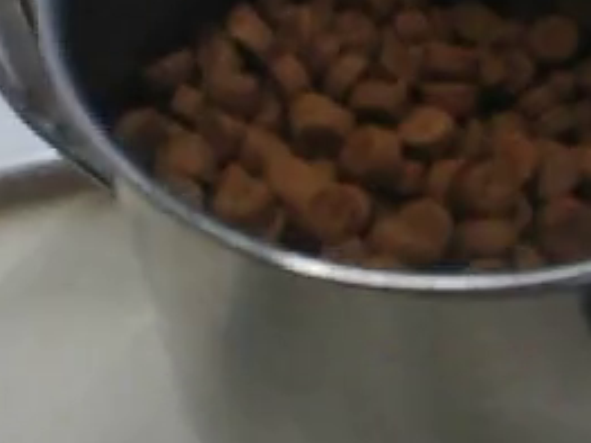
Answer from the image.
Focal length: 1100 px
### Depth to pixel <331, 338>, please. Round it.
That's 11 centimetres.

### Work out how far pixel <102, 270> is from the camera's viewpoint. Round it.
Close to 19 centimetres.

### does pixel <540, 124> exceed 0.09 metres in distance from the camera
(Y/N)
Y.

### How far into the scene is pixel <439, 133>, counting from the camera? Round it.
It's roughly 14 centimetres from the lens.

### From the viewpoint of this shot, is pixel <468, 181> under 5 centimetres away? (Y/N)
N.

